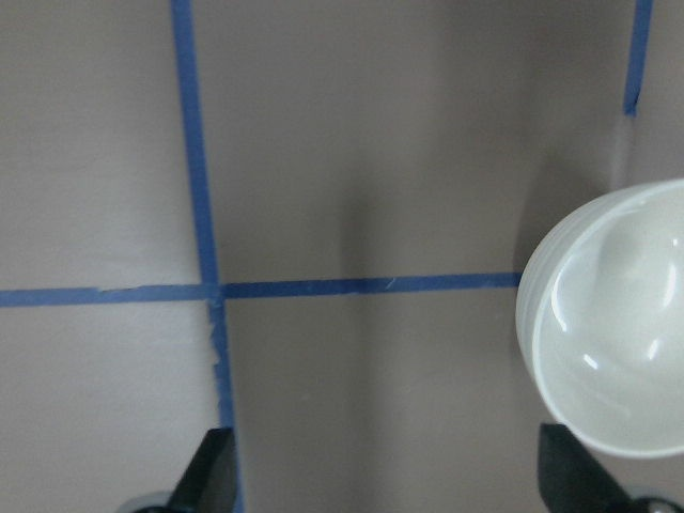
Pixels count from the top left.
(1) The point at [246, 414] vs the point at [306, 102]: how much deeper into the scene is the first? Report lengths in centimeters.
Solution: 4.5
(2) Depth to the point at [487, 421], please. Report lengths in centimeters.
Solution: 33.1
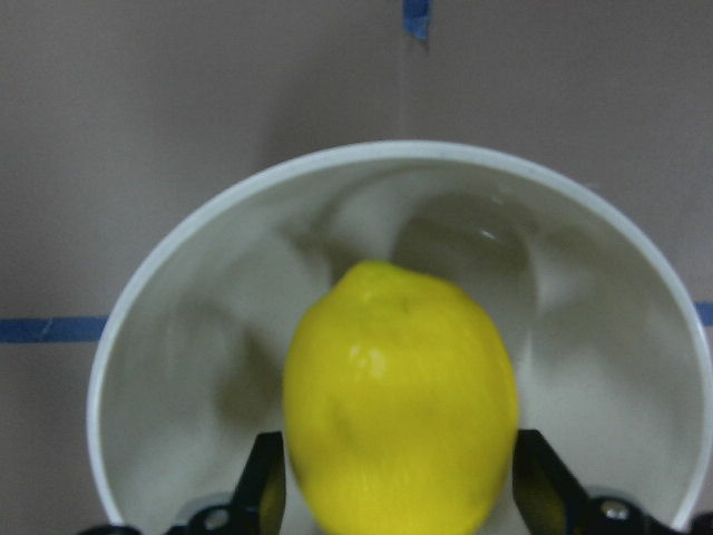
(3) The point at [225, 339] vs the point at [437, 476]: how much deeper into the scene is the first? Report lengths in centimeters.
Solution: 3.4
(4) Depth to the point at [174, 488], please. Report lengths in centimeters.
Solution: 14.6
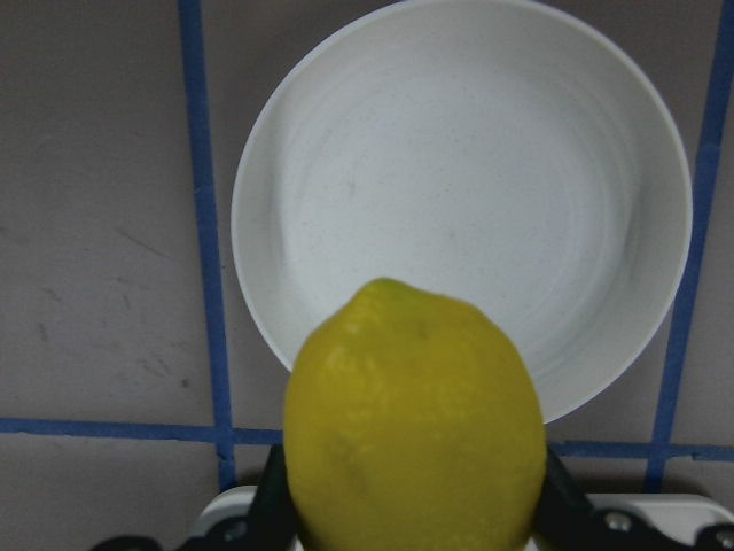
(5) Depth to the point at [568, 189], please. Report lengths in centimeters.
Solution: 24.6
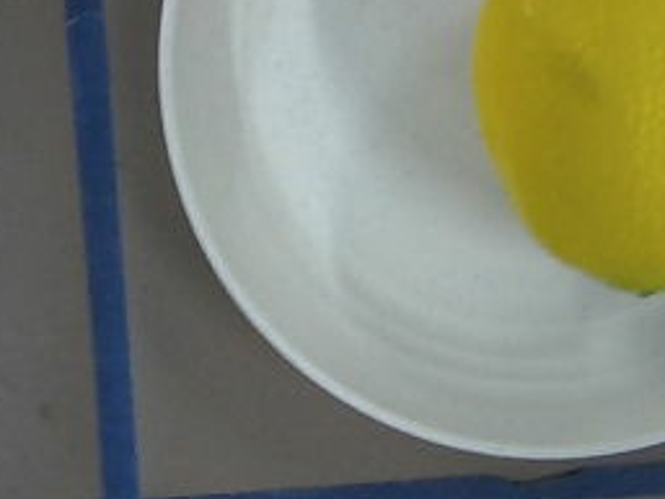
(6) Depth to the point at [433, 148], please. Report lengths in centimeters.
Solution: 31.3
